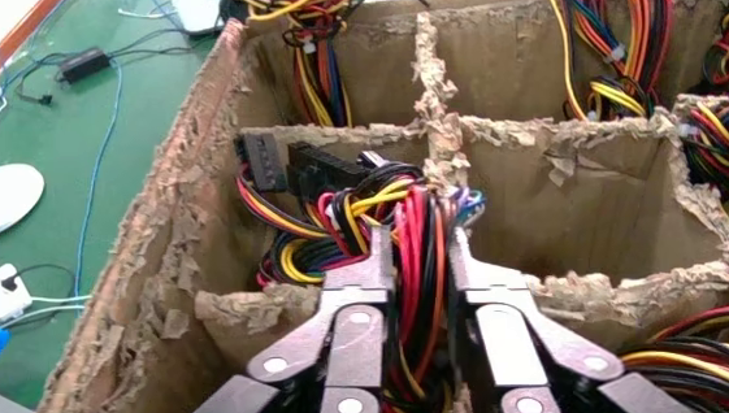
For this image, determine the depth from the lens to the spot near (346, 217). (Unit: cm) 17.7
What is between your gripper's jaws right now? A bundle of colorful cables is between the jaws.
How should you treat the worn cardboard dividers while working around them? Gently, avoid tearing them further
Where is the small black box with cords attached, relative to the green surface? The small black box is on the green surface.
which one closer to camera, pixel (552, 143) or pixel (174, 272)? pixel (174, 272)
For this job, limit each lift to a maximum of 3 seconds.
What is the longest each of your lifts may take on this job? 3 seconds
